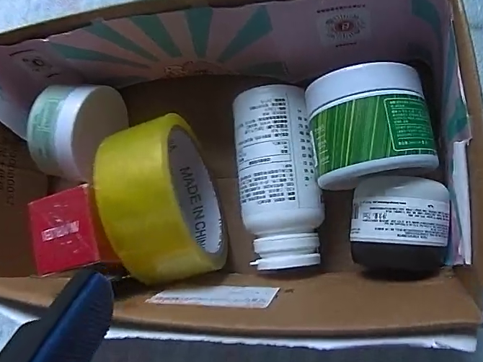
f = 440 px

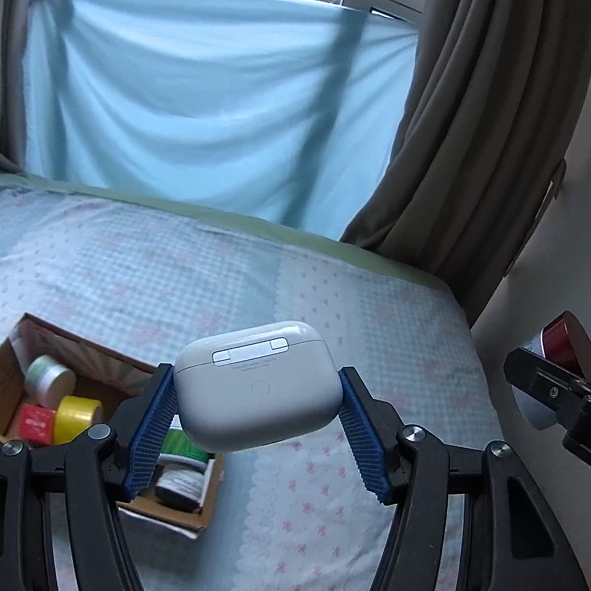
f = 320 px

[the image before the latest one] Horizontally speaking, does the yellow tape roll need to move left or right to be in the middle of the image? right
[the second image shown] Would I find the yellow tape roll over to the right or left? left
